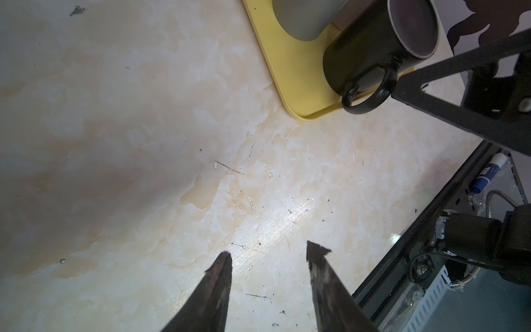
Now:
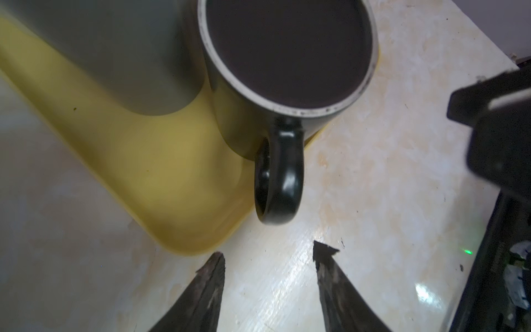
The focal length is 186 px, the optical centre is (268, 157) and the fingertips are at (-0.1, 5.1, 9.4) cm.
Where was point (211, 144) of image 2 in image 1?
[316, 66]
